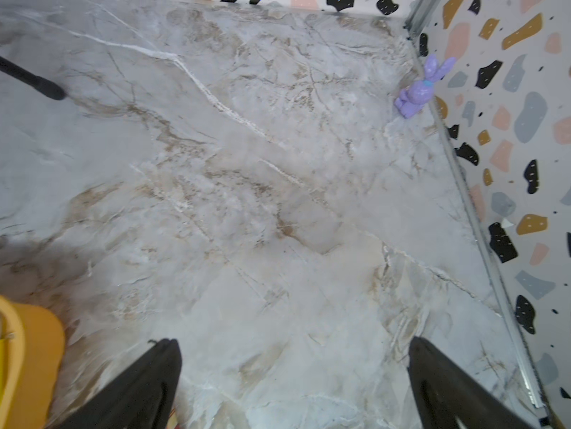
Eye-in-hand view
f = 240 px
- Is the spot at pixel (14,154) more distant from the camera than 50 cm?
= No.
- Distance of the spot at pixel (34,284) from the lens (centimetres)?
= 24.7
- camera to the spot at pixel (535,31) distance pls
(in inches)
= 12.1
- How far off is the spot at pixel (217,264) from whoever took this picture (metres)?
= 0.279
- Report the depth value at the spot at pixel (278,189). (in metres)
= 0.318
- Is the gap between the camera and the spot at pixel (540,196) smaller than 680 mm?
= Yes.
